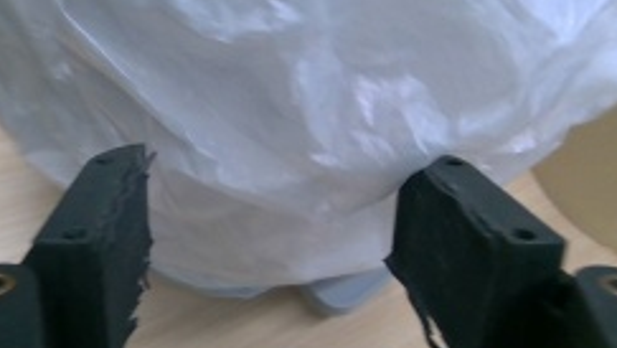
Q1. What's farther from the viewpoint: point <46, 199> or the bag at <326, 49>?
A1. It would be point <46, 199>.

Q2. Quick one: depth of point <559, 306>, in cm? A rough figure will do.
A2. Maybe 7 centimeters.

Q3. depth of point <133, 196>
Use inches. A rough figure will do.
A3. It's roughly 3 inches from the lens.

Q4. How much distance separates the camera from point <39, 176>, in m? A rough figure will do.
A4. Somewhere near 0.29 meters.

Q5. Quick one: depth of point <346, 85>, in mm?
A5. Roughly 91 millimeters from the viewpoint.

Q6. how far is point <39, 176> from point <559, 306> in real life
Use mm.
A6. They're about 282 millimeters apart.

